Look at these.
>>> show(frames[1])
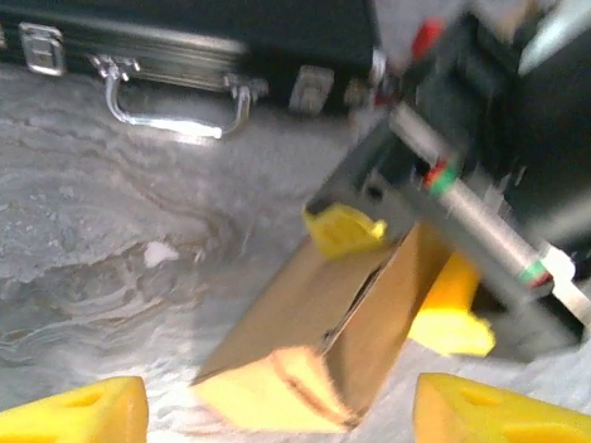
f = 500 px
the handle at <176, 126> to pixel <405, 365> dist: 23.3 cm
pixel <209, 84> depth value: 37.1 cm
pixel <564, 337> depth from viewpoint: 14.1 cm
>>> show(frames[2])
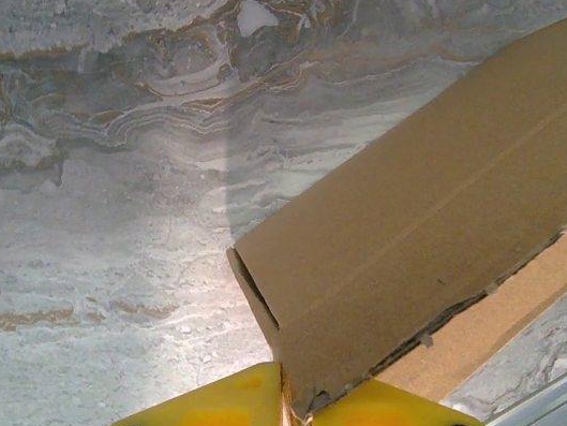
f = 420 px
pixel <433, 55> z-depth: 24.9 cm
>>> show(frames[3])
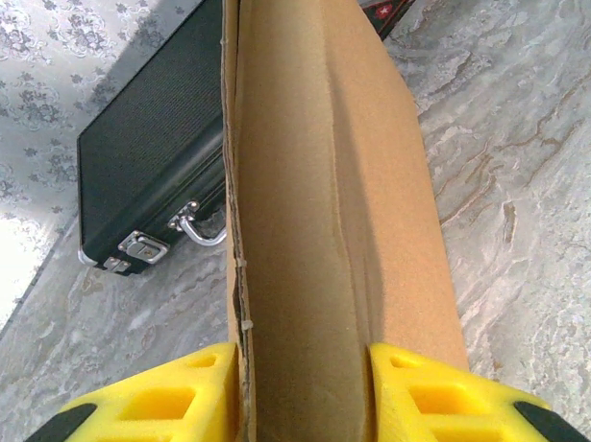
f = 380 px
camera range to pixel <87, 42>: 50.2 cm
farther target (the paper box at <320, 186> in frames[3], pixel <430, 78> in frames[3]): pixel <430, 78> in frames[3]
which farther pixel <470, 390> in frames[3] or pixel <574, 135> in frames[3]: pixel <574, 135> in frames[3]
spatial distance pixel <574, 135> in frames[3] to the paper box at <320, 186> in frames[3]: 18.3 cm
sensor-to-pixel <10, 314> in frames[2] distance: 21.6 cm
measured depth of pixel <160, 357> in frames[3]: 32.3 cm
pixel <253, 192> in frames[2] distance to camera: 23.6 cm
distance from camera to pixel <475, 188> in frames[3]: 22.6 cm
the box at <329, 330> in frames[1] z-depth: 14.8 cm
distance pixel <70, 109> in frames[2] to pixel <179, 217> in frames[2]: 7.7 cm
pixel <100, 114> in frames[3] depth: 44.0 cm
